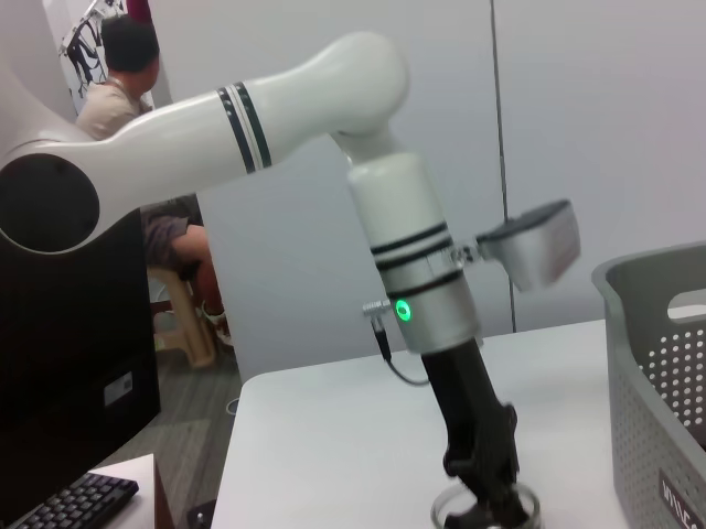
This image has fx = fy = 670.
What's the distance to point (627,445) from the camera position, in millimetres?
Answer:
482 mm
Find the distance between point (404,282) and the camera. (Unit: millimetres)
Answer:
465 mm
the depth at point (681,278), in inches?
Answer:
20.8 in
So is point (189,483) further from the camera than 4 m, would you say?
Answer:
nope
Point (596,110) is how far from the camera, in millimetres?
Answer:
800 mm
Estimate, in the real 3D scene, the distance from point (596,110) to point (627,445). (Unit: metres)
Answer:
0.457 m
